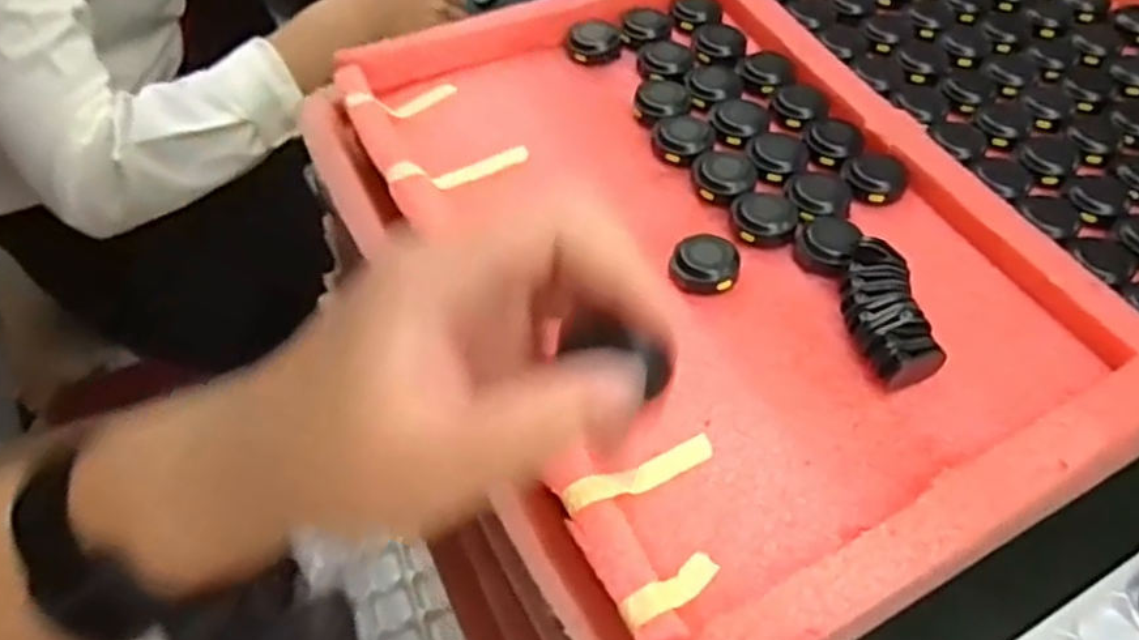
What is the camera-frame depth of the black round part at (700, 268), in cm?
37.4
